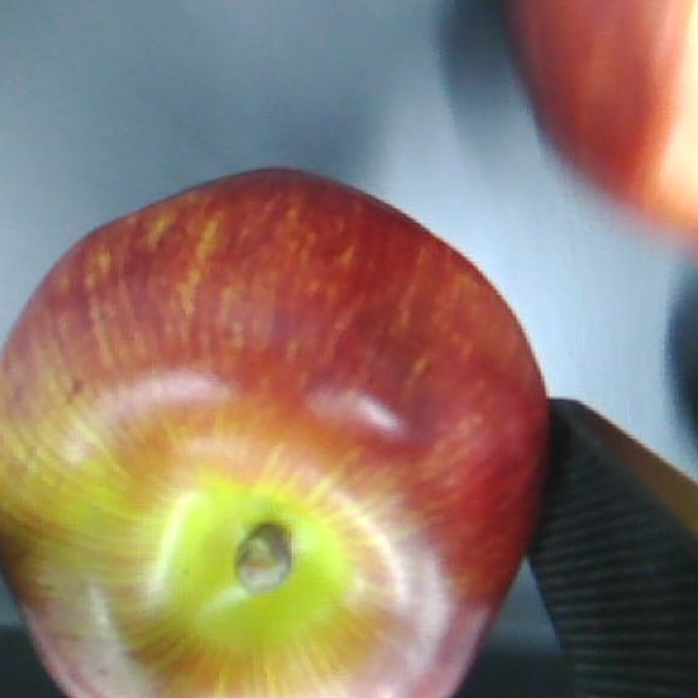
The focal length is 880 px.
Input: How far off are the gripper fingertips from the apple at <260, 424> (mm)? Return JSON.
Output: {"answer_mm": 29}
